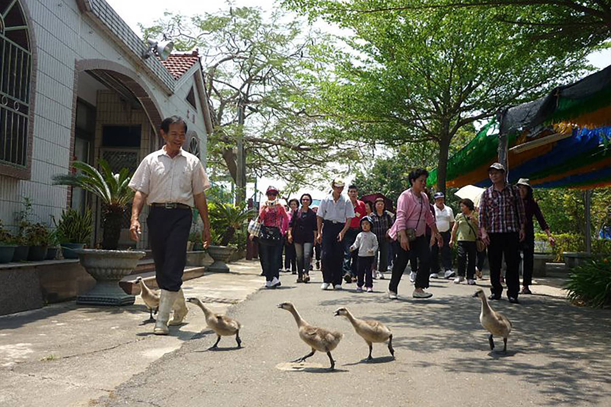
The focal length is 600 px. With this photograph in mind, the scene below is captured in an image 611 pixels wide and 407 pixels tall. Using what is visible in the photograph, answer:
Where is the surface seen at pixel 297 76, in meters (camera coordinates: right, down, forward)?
(-0.25, -4.21, 20.03)

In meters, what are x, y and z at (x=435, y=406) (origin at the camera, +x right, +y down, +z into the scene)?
(0.78, 1.22, 3.64)

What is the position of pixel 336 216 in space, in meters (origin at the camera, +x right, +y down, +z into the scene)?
(0.54, 0.23, 10.42)

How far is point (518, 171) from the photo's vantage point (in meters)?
15.6

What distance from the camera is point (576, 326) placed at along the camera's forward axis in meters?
6.59

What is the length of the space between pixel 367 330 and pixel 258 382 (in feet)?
3.74

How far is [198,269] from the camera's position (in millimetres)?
13516

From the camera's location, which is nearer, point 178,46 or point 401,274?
point 401,274

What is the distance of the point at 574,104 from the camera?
8109mm

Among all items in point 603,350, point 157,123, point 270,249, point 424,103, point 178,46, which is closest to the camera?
point 603,350

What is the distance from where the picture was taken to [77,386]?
12.8 ft

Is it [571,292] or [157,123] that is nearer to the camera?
[571,292]

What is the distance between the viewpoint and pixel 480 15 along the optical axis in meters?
11.8

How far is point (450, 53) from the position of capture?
16.8 m

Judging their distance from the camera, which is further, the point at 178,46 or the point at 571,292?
the point at 178,46

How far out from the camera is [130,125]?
571 inches

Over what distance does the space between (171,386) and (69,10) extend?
23.7 feet

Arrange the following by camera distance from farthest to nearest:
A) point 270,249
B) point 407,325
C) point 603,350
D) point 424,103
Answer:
point 424,103 → point 270,249 → point 407,325 → point 603,350

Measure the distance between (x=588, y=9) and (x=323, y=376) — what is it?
6.40 m

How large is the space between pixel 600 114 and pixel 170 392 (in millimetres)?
6897

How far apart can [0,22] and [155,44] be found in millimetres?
6306

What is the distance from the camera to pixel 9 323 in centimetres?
608

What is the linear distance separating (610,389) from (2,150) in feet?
22.4
